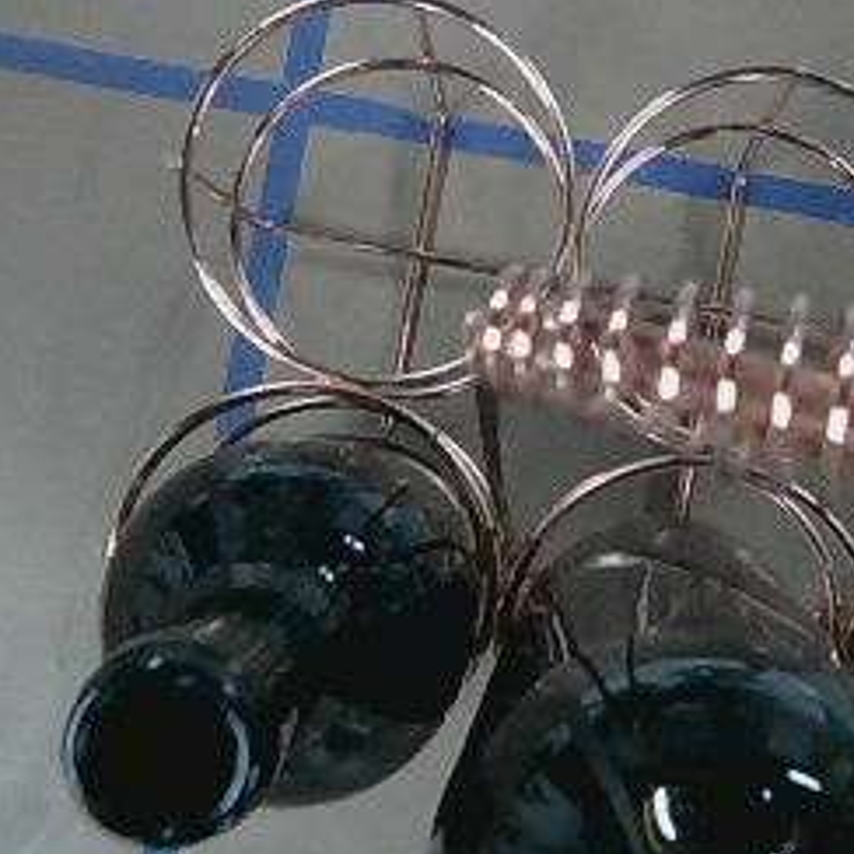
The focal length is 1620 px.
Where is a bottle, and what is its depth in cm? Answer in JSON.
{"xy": [292, 593], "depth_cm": 26.2}
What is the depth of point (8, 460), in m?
0.46
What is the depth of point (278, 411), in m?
0.43
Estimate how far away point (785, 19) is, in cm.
46.8
